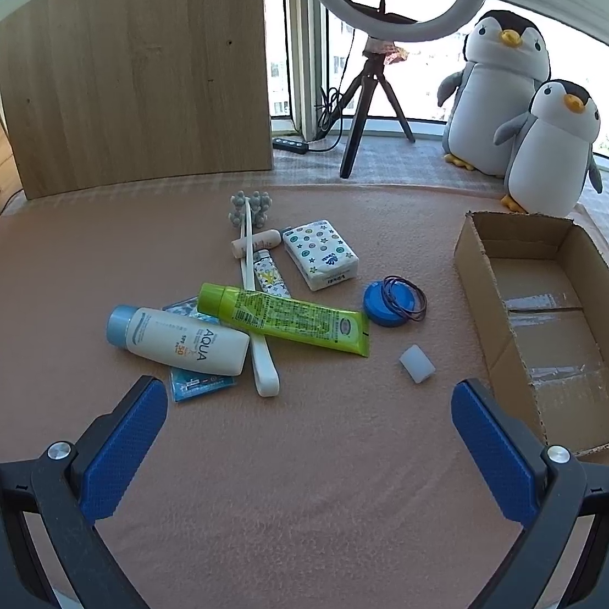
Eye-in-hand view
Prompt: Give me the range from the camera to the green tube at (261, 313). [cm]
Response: 28.9 cm

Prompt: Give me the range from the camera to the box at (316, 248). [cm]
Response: 34.4 cm

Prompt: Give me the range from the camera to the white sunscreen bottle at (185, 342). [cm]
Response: 26.9 cm

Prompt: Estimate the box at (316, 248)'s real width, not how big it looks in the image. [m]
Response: 0.056 m

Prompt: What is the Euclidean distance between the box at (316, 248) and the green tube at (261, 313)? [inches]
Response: 3.7 in

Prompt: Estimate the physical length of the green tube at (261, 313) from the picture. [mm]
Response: 154 mm

